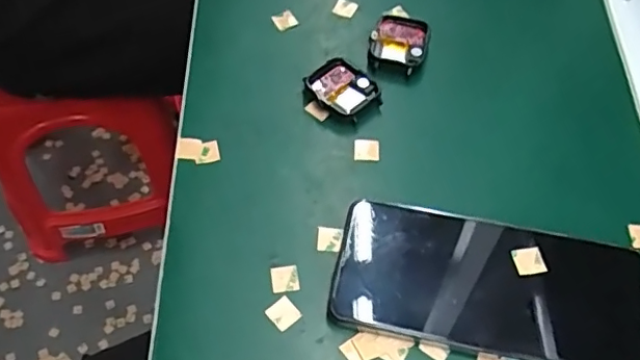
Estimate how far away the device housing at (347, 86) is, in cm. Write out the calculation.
Opposite edges: (320, 66), (379, 105)
Physical span ≈ 4.6 cm
Span in pixels = √((379 - 320)² + (105 - 66)²) = 71 px
Focal length ≈ 590 px
Depth = focal length × physical span / span in pixels = 590 × 4.6 / 71 = 38.2 cm
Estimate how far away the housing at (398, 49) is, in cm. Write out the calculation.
Opposite edges: (408, 17), (408, 77)
Physical span ≈ 4.1 cm
Span in pixels = 77 - 17 = 60 px
Depth = focal length × physical span / span in pixels = 590 × 4.1 / 60 = 40.3 cm
